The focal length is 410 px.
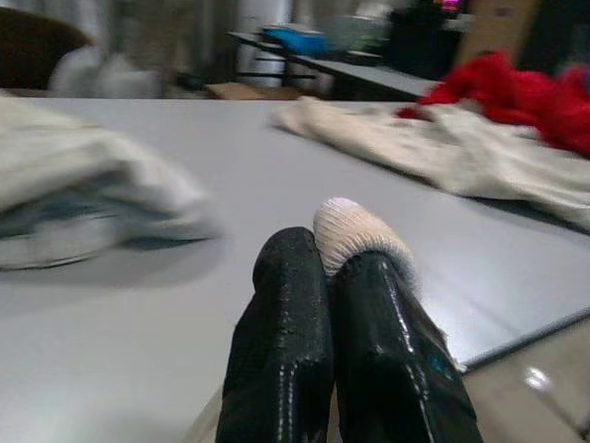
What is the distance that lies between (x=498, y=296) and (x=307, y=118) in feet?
1.421

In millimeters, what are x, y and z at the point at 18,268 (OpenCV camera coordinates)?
(-202, 34, 293)

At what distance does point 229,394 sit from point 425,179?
0.542 meters

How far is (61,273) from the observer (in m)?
0.294

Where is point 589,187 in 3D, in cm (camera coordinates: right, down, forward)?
(35.7, -4.1, 48.8)

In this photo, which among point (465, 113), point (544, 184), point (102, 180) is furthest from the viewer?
point (465, 113)

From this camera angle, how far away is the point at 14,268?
11.52 inches

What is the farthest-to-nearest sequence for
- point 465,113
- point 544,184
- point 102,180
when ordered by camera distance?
point 465,113, point 544,184, point 102,180

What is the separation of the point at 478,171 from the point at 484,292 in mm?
227

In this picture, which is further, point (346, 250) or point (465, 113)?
point (465, 113)

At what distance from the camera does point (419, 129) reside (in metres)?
0.649

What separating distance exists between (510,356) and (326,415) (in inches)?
11.13

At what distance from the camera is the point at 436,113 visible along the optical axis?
647 millimetres

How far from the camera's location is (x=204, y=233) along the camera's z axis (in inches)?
13.98

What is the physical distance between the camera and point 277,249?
0.263ft

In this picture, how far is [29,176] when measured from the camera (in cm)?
28.8

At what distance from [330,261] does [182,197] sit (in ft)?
0.859

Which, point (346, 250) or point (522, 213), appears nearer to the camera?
point (346, 250)

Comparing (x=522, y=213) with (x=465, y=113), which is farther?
(x=465, y=113)

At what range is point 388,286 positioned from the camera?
69mm

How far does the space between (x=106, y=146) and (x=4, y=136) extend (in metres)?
0.105

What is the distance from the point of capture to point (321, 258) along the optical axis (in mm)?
80

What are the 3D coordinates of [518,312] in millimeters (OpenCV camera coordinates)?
(181, 74, 327)
